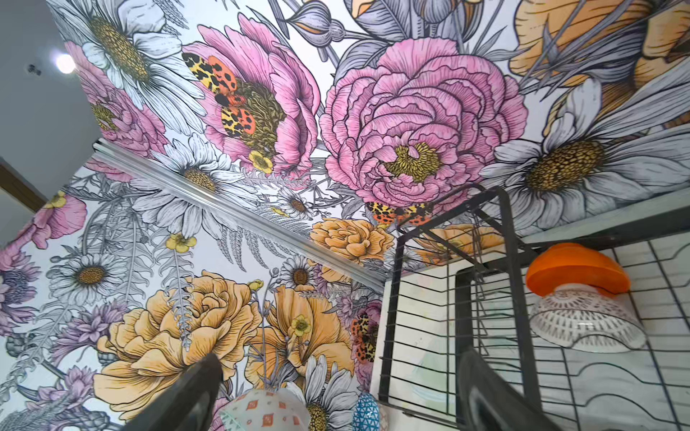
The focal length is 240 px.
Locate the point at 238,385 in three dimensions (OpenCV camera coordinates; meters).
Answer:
(-0.260, 0.385, 0.630)

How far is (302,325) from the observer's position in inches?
29.85

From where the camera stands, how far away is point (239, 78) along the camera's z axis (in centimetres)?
40.9

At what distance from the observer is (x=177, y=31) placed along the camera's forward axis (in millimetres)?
372

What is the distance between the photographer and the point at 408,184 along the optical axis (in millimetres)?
498

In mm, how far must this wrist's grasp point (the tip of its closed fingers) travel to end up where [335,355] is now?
761

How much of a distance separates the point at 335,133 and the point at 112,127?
22.83 inches

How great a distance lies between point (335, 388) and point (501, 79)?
80.5 cm

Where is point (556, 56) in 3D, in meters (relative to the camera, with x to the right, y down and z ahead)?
(0.250, -0.184, 0.276)

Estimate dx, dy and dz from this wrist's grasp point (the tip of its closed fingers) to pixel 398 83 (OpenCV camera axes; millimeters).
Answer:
(87, -246, 252)

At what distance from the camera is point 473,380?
8.2 cm

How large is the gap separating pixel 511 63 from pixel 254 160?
1.615ft

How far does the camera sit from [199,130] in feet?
1.749

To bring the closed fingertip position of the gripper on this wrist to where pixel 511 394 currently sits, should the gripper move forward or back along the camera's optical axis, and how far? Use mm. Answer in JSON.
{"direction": "back", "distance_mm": 25}

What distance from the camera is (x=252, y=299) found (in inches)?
28.08

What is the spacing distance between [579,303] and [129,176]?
0.980 m

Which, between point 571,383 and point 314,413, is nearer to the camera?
point 571,383

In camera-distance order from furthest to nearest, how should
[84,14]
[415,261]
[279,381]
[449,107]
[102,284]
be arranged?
[415,261] → [279,381] → [102,284] → [84,14] → [449,107]

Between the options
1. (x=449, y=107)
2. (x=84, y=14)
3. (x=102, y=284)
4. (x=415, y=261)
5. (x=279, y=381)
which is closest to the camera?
(x=449, y=107)

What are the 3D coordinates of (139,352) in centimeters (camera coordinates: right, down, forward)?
(-46.2, 27.0, 55.9)

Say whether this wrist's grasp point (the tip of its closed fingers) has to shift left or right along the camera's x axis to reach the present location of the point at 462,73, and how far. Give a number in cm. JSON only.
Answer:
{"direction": "right", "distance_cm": 16.4}

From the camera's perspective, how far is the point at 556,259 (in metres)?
0.348

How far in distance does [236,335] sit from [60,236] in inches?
18.14

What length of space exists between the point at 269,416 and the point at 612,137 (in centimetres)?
52.8

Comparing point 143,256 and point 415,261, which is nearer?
point 143,256

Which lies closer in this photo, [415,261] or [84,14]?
[84,14]

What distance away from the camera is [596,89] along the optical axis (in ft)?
0.951
